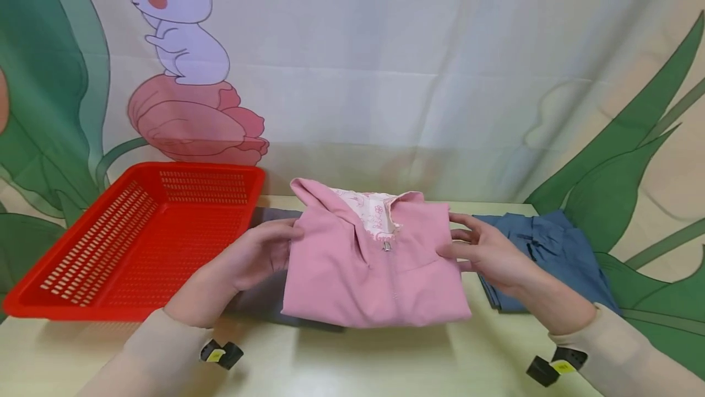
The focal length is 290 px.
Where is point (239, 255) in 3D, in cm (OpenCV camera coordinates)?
(-13.9, 7.5, 33.9)

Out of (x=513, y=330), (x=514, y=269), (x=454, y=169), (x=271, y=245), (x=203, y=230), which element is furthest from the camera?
(x=454, y=169)

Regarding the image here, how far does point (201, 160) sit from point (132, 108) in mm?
145

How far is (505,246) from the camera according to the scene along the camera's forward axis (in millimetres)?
367

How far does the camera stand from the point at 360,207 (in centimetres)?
45.9

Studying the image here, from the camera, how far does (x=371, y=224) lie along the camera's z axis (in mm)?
447

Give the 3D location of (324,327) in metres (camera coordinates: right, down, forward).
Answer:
(-0.057, 0.234, 0.477)

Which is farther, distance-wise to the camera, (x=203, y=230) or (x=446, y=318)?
(x=203, y=230)

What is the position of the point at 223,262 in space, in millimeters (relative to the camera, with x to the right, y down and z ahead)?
(-157, 84, 339)

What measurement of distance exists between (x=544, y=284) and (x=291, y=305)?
0.29 meters

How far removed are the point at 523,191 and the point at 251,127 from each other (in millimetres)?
651

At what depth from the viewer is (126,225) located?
1.793 ft

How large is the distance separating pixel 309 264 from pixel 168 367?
17.9 centimetres

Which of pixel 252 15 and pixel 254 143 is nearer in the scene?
pixel 252 15

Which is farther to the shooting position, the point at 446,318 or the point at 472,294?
the point at 472,294

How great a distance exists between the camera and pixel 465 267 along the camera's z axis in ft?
1.38

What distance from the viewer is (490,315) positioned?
0.52m

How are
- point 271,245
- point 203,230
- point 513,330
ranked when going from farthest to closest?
point 203,230, point 513,330, point 271,245

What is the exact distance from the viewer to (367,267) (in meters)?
0.38

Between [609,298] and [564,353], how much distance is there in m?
0.33

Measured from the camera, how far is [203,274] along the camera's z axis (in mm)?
339

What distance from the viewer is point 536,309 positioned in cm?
33.7

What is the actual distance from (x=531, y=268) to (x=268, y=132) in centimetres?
48.8
